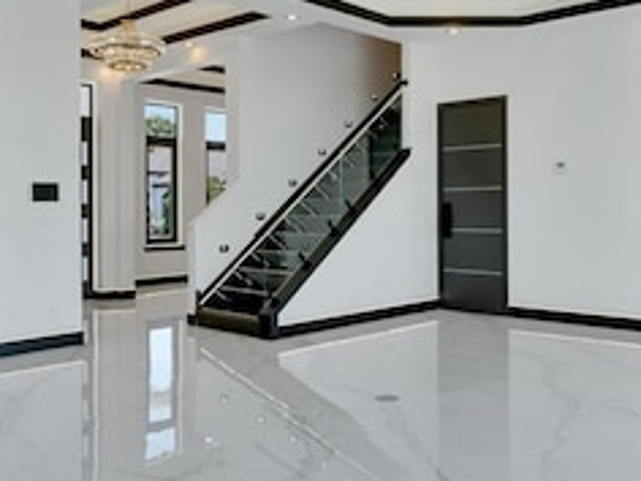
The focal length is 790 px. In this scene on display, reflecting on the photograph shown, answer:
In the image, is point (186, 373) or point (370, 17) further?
point (370, 17)

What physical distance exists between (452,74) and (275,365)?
15.2ft

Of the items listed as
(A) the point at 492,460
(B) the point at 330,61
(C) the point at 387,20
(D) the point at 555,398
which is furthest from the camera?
(B) the point at 330,61

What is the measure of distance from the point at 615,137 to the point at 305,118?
410 centimetres

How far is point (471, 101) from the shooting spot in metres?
9.41

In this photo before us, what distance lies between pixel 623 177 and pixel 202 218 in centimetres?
473

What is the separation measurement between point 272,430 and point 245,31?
6099 millimetres

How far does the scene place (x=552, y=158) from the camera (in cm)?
874

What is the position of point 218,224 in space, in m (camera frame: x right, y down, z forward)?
(-1.22, -0.22, 9.52)

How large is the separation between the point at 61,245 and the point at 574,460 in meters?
5.09

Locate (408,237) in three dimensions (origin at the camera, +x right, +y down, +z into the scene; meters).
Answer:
(1.07, -0.05, 9.49)

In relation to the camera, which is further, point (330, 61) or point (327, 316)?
point (330, 61)

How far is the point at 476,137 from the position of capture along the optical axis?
938cm

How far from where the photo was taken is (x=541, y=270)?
29.2 feet

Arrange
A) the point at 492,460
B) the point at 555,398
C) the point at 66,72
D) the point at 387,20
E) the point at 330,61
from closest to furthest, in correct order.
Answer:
the point at 492,460
the point at 555,398
the point at 66,72
the point at 387,20
the point at 330,61

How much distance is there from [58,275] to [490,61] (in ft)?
17.7

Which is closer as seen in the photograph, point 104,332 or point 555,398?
point 555,398

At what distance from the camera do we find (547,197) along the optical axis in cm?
881

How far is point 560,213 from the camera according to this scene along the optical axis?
8.73 meters

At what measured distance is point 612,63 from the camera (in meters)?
8.27

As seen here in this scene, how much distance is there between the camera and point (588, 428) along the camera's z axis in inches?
189

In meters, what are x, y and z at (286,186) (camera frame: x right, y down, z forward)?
(-0.44, -0.74, 10.42)

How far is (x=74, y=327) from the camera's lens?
756 cm
